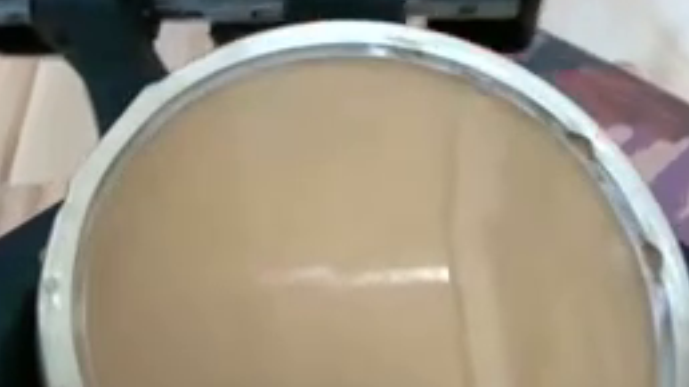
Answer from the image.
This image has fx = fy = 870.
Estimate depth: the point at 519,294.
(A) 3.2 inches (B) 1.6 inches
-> (A)
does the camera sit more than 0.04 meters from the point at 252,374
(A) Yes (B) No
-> (A)
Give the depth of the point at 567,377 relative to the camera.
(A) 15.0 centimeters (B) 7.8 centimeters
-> (B)
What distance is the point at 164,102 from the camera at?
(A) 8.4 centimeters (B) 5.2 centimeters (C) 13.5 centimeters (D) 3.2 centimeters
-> (A)
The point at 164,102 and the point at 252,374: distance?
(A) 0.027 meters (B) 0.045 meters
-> (A)
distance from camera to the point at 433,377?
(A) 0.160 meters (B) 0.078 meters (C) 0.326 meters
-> (B)
